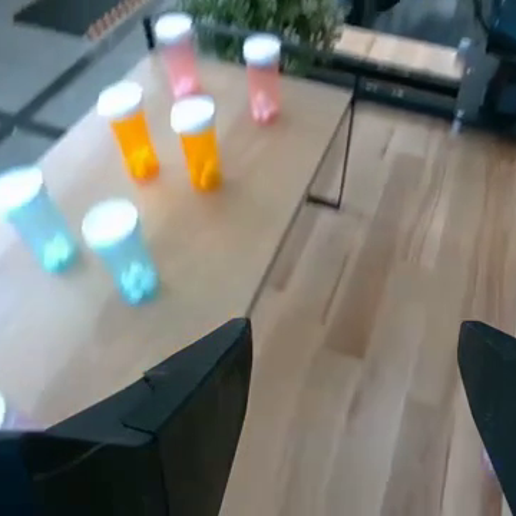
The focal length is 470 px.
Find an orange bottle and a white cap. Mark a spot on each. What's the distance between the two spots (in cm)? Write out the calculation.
Orange bottle: pixel (121, 109), depth ≈ 29.4 cm
White cap: pixel (111, 220), depth ≈ 23.5 cm
Offset across the image ≈ 7.9 cm
Depth offset = 29.4 - 23.5 = 5.9 cm
Total distance = √(offset across the image² + depth offset²) = √(7.9² + 5.9²) = 9.9 cm
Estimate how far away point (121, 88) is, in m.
0.301
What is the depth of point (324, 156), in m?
0.366
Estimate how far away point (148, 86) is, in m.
0.405
